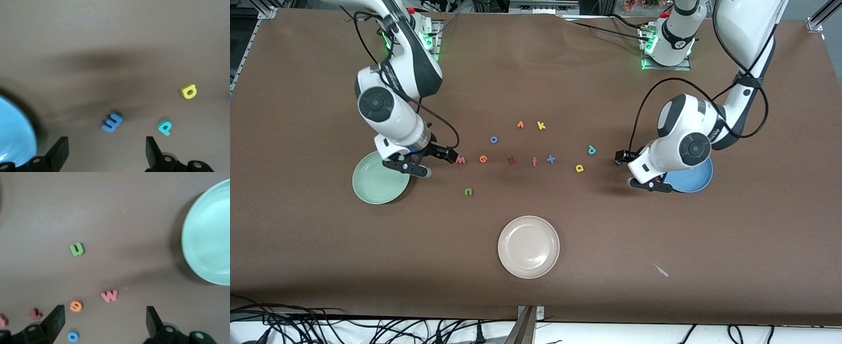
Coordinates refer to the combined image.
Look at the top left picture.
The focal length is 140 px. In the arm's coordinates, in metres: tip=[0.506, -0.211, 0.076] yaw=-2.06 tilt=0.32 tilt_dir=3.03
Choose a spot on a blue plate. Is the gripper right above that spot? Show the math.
Blue plate: at (14, 132)
Going straight down, the gripper lands at: (103, 105)
Error right in the image ≈ -0.150 m
Error up in the image ≈ -0.031 m
Image right, in the arm's axes = (cos(yaw), sin(yaw)) = (cos(-2.06), sin(-2.06)) = (-0.470, -0.883)
Image up, in the arm's axes = (-sin(yaw), cos(yaw)) = (0.883, -0.470)
Move = error right · image right + error up · image up = -0.150 · (-0.470, -0.883) + (-0.031) · (0.883, -0.470) = (0.043, 0.147) m
New position = tip + move = (0.506, -0.211) + (0.043, 0.147) = (0.549, -0.064) m
Distance to move = √(0.043² + 0.147²) = 0.153 m
Lined up (within 0.02 m)? 0.153 ≥ 0.02, so no
